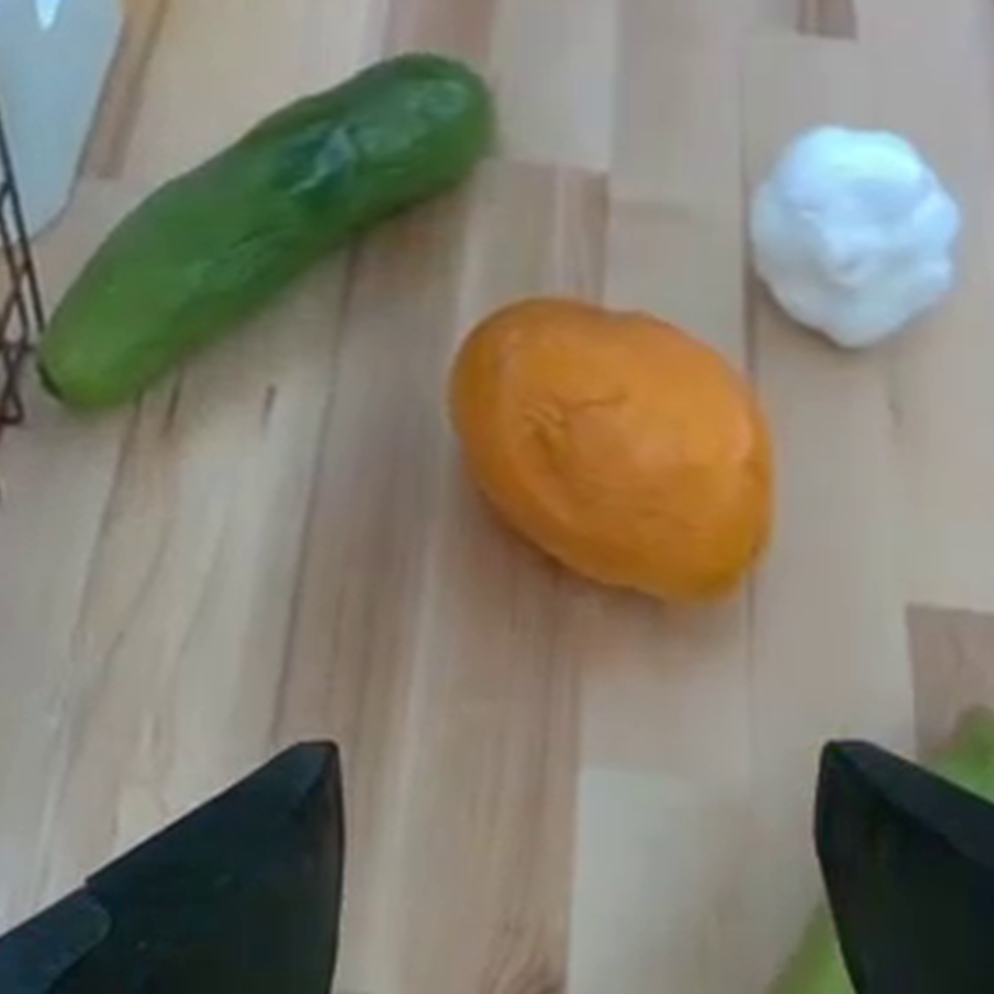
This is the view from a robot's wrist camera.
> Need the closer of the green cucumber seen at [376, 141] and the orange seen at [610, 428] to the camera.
That's the orange.
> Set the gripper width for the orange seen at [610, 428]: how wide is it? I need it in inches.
3.1in, roughly.
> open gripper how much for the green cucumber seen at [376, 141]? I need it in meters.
0.038m wide.
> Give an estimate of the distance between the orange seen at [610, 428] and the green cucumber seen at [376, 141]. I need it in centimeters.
~12.9cm
